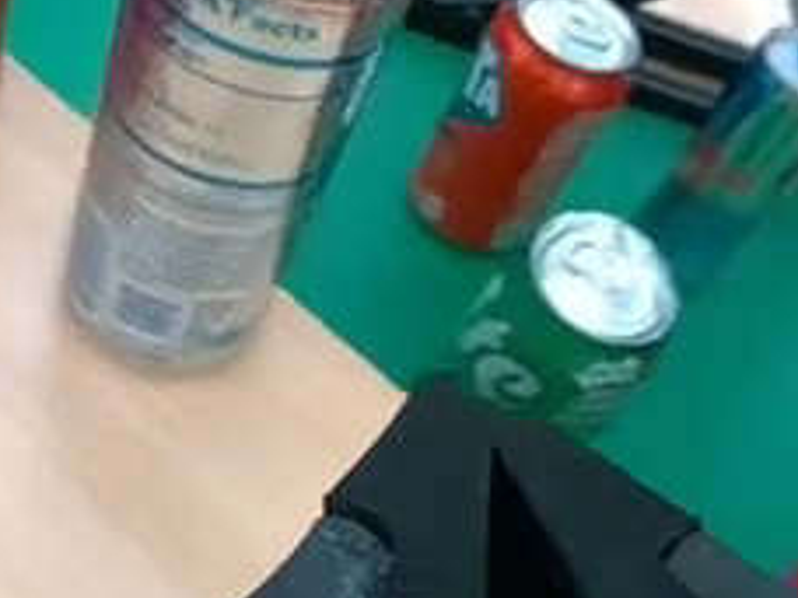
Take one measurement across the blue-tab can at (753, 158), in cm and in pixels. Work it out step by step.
Actual span ≈ 4.7 cm
Edge pixels: (708, 119), (787, 188)
Apparent span = √((787 − 708)² + (188 − 119)²) = 105 px
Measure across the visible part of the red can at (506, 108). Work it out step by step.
Actual span ≈ 5.8 cm
Edge pixels: (463, 87), (585, 148)
Apparent span = √((585 − 463)² + (148 − 87)²) = 136 px
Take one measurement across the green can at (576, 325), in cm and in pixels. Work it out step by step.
Actual span ≈ 5.9 cm
Edge pixels: (498, 273), (647, 372)
Apparent span = √((647 − 498)² + (372 − 273)²) = 179 px
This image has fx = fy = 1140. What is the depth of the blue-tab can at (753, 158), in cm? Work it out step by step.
Depth = focal length × actual span / apparent span = 1140 × 4.7 / 105 = 51.0 cm
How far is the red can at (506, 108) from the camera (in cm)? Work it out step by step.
Depth = focal length × actual span / apparent span = 1140 × 5.8 / 136 = 48.6 cm
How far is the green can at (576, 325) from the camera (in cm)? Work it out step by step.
Depth = focal length × actual span / apparent span = 1140 × 5.9 / 179 = 37.6 cm
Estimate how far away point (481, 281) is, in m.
0.538
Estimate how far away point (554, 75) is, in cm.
46.4
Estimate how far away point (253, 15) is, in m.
0.198
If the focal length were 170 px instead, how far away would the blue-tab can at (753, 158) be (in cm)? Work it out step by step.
Depth = focal length × actual span / apparent span = 170 × 4.7 / 105 = 7.6 cm
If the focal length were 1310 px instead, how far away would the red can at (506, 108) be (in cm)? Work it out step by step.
Depth = focal length × actual span / apparent span = 1310 × 5.8 / 136 = 55.9 cm
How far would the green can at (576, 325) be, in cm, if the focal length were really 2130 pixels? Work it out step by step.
Depth = focal length × actual span / apparent span = 2130 × 5.9 / 179 = 70.2 cm
